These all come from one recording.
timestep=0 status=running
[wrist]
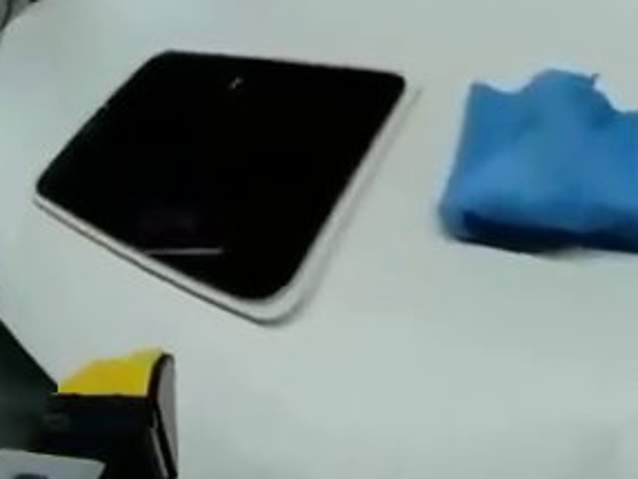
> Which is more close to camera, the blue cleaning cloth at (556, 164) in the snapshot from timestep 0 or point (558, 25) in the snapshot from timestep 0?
Between the blue cleaning cloth at (556, 164) in the snapshot from timestep 0 and point (558, 25) in the snapshot from timestep 0, the one more in the foreground is the blue cleaning cloth at (556, 164) in the snapshot from timestep 0.
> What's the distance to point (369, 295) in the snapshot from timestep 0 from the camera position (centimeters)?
Point (369, 295) in the snapshot from timestep 0 has a depth from the camera of 19.4 centimeters.
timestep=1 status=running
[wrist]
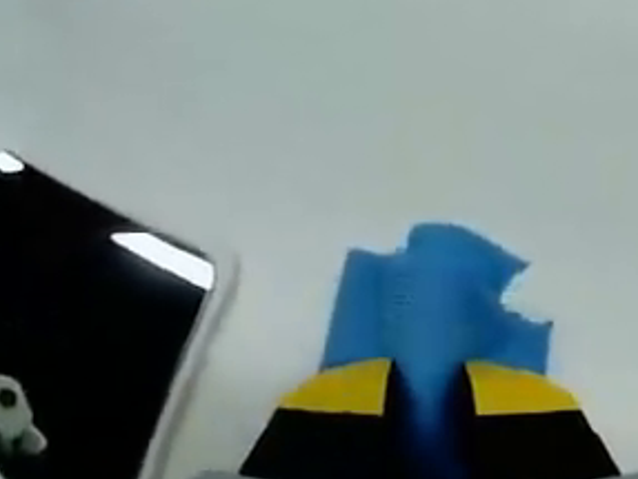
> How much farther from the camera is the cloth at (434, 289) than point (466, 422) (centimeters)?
With point (466, 422) set to zero depth, the cloth at (434, 289) sits at 2.2 centimeters.
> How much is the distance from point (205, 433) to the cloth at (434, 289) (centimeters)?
Point (205, 433) and the cloth at (434, 289) sit about 11.8 centimeters from each other.
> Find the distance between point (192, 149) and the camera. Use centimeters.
The range from the camera to point (192, 149) is 23.8 centimeters.
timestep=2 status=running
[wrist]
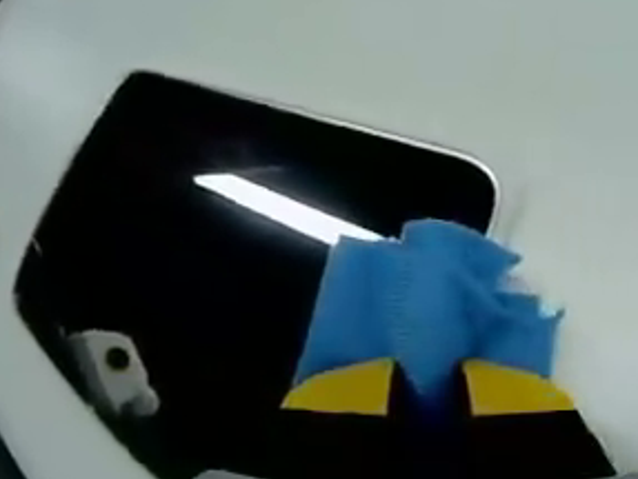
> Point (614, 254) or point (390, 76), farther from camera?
Of point (614, 254) and point (390, 76), the camera is farther from point (390, 76).
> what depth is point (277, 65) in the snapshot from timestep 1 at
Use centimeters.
The camera is separated from point (277, 65) in the snapshot from timestep 1 by 24.9 centimeters.
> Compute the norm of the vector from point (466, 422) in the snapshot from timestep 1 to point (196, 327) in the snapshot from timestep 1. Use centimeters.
In the real scene, point (466, 422) in the snapshot from timestep 1 and point (196, 327) in the snapshot from timestep 1 are separated by 12.3 centimeters, point to point.
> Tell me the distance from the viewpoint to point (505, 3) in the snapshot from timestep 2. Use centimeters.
The depth of point (505, 3) in the snapshot from timestep 2 is 17.3 centimeters.
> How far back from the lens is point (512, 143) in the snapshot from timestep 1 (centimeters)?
Relative to the camera, point (512, 143) in the snapshot from timestep 1 sits at a depth of 19.0 centimeters.
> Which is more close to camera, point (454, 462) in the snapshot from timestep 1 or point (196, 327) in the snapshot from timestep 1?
Comparing point (454, 462) in the snapshot from timestep 1 with point (196, 327) in the snapshot from timestep 1, the nearer to the camera is point (454, 462) in the snapshot from timestep 1.
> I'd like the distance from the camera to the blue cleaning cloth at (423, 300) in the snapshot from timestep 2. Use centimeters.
The z-distance from the camera to the blue cleaning cloth at (423, 300) in the snapshot from timestep 2 is 11.2 centimeters.
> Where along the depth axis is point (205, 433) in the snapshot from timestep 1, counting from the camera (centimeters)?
From where the picture was taken, point (205, 433) in the snapshot from timestep 1 is about 17.4 centimeters away.
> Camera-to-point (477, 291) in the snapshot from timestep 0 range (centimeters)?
Point (477, 291) in the snapshot from timestep 0 sits 18.1 centimeters from the camera.
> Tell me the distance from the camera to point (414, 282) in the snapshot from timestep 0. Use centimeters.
The scene depth at point (414, 282) in the snapshot from timestep 0 is 19.2 centimeters.
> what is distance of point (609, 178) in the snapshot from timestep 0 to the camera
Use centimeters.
The estimated depth of point (609, 178) in the snapshot from timestep 0 from the camera is 16.4 centimeters.
